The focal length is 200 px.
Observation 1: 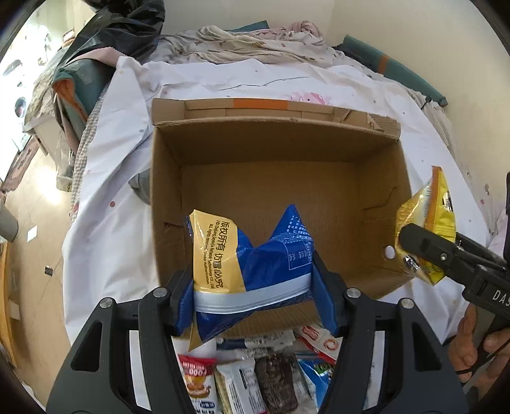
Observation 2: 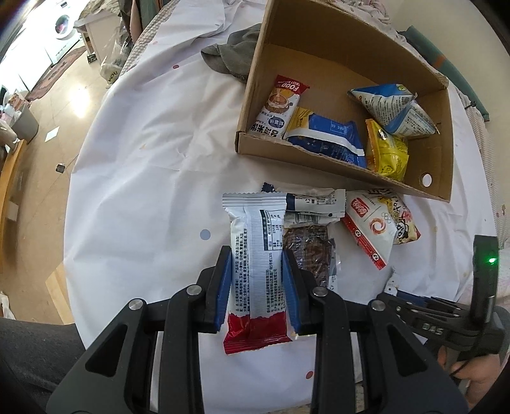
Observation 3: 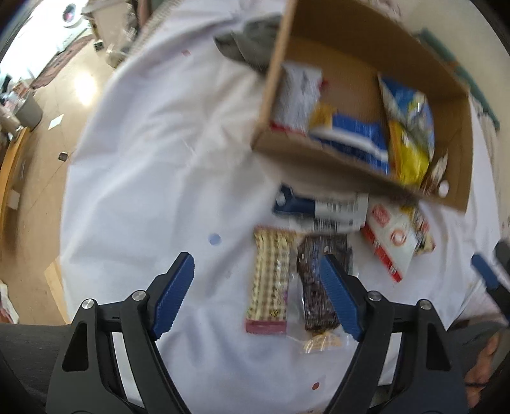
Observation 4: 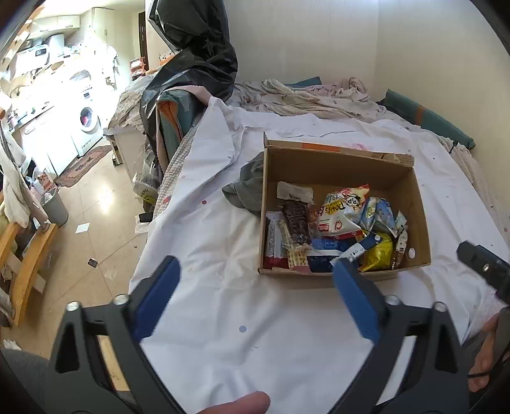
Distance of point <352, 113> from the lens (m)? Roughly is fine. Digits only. 0.84
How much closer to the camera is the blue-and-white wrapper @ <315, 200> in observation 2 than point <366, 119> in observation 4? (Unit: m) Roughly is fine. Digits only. 0.65
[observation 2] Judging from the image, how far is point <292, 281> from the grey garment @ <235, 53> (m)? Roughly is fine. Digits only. 0.29
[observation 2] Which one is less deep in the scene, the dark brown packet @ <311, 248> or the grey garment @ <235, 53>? dark brown packet
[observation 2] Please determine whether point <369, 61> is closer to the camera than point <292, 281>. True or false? false
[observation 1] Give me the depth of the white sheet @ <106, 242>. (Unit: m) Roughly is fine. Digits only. 0.22
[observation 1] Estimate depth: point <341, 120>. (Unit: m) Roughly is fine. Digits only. 0.32
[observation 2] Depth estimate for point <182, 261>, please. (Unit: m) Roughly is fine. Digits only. 0.17
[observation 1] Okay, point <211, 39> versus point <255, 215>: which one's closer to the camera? point <255, 215>
